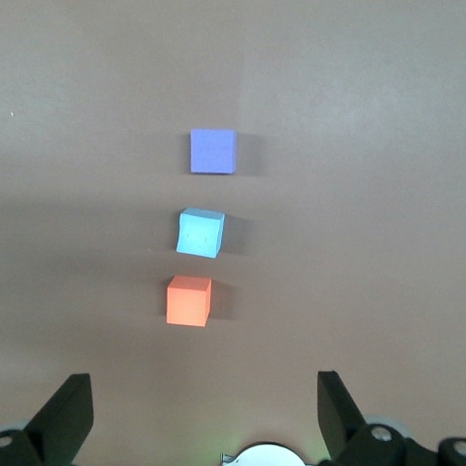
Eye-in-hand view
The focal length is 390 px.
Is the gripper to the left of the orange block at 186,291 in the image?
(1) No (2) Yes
(1) No

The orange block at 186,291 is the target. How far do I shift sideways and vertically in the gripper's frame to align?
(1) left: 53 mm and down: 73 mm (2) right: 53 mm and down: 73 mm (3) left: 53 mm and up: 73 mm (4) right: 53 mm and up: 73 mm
(1) left: 53 mm and down: 73 mm

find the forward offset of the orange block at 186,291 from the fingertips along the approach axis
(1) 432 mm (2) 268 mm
(1) 432 mm

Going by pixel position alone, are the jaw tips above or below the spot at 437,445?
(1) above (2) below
(1) above

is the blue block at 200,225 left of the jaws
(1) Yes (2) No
(1) Yes

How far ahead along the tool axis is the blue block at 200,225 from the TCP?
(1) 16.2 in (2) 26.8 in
(1) 16.2 in

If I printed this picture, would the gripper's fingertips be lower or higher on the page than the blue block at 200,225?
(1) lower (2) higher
(1) lower

